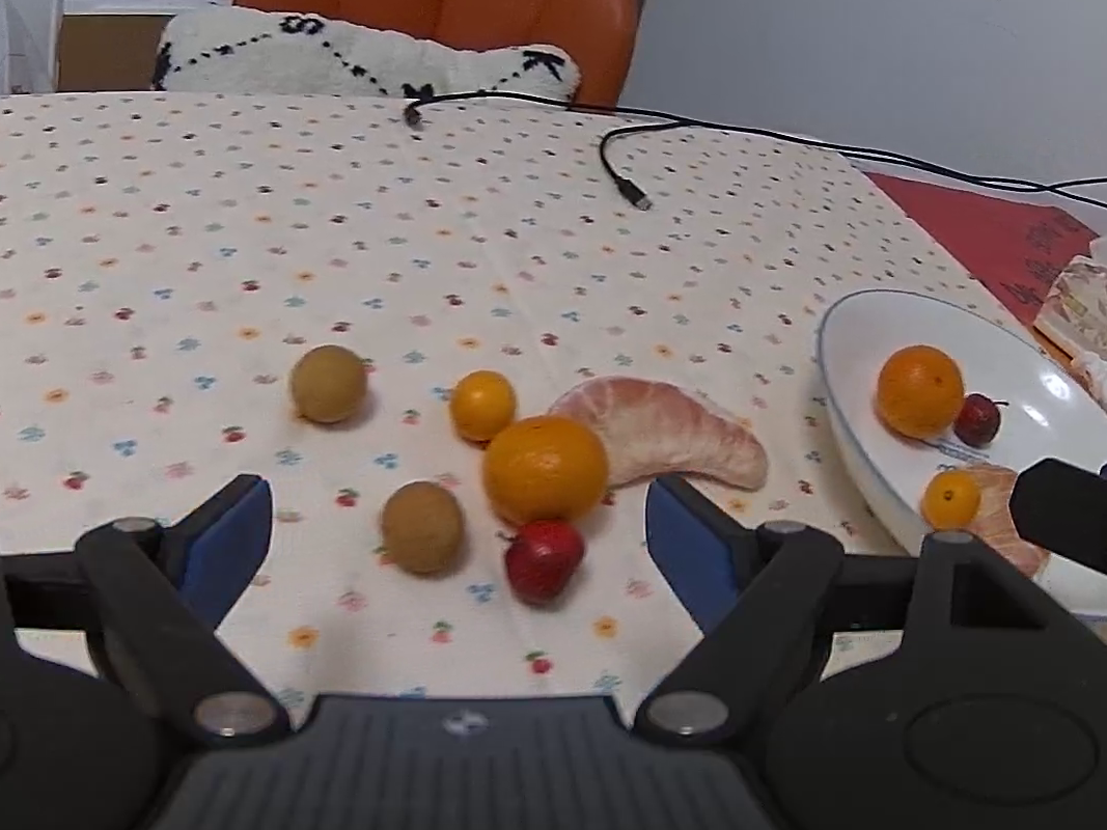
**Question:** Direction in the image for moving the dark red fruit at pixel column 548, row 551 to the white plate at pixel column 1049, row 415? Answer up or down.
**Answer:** up

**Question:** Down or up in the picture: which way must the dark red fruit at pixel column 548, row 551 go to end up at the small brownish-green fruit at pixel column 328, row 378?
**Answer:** up

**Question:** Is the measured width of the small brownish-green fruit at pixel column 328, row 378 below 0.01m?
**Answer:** no

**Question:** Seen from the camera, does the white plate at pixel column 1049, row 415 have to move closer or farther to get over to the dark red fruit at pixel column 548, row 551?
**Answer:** closer

